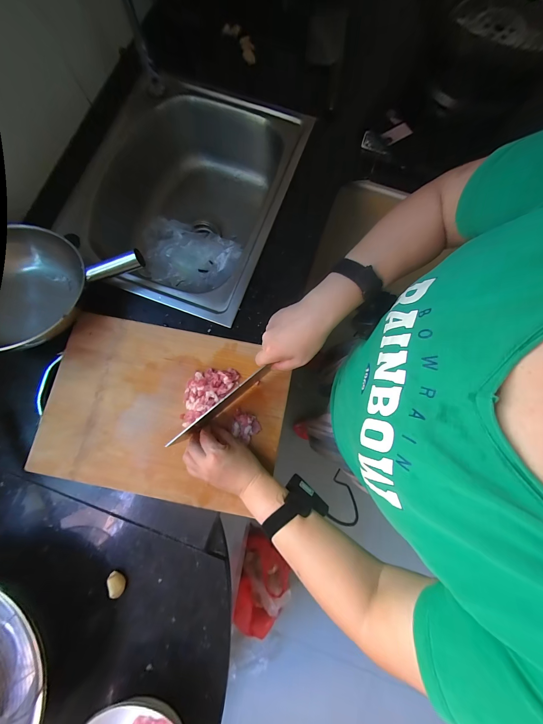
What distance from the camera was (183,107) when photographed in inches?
25.47

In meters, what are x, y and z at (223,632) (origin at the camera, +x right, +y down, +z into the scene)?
(-0.075, 0.420, 0.422)

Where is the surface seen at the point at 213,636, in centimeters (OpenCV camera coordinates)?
(-9.0, 42.4, 41.9)

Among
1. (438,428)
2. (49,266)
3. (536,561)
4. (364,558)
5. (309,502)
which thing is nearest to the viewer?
(536,561)

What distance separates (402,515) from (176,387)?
1.228 ft

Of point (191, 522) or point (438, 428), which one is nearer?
point (438, 428)

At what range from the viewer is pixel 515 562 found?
0.492 ft

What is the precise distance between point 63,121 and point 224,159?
374mm

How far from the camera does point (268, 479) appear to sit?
1.282ft

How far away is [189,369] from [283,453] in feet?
2.31

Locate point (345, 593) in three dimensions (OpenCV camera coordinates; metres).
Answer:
(0.079, 0.248, 0.290)

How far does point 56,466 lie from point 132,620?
270 mm

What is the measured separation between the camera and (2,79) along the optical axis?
0.56m

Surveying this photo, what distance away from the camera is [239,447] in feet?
1.37

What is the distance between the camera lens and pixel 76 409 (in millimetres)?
463

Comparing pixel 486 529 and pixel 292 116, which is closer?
pixel 486 529

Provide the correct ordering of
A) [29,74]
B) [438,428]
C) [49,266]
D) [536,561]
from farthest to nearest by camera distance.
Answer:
[29,74] → [49,266] → [438,428] → [536,561]

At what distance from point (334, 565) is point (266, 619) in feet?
3.52

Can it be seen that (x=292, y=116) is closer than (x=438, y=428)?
No

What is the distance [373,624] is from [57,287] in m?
0.70

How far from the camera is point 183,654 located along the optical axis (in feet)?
1.36

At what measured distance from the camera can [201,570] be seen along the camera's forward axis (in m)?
0.43

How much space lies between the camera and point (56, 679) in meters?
0.42
